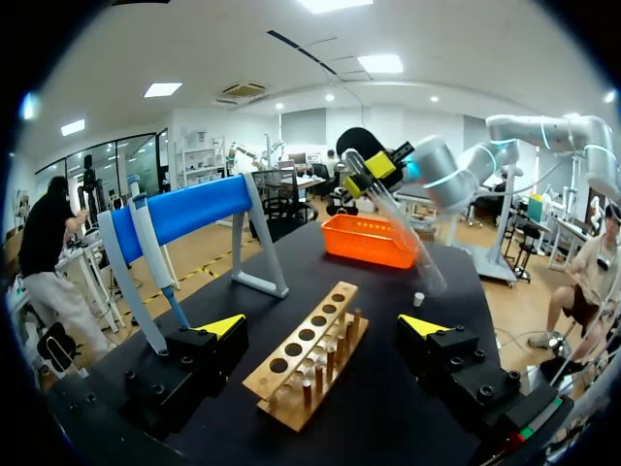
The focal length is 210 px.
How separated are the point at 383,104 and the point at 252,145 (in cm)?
363.3

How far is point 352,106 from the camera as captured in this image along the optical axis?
4.489m

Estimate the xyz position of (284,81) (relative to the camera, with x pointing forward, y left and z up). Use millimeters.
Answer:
(2961, 679, 3066)

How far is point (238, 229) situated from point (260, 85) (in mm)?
4134

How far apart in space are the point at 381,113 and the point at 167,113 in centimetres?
518.3

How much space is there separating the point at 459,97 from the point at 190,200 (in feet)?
14.890

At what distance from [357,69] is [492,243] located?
3.642m

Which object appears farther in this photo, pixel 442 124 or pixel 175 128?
pixel 442 124

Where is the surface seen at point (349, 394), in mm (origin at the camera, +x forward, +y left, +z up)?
(239, -42, -220)

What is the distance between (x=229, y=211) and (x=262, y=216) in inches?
3.13

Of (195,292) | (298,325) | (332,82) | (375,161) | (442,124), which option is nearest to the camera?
(375,161)

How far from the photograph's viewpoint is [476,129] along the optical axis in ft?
10.840

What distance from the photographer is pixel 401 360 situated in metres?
0.289

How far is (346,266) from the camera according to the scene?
576mm

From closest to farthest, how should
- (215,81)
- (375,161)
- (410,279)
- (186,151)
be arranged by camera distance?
(375,161) → (410,279) → (215,81) → (186,151)

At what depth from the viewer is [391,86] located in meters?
2.911

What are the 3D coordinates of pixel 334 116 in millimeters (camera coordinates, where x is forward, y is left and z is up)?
(4792, -363, 3431)

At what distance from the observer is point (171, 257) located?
215.5 centimetres

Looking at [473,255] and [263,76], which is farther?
[263,76]

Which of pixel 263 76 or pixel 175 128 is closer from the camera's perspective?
pixel 263 76

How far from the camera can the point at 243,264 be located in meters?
0.576

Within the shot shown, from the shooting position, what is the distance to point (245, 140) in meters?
4.799

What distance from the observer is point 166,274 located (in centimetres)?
19.9
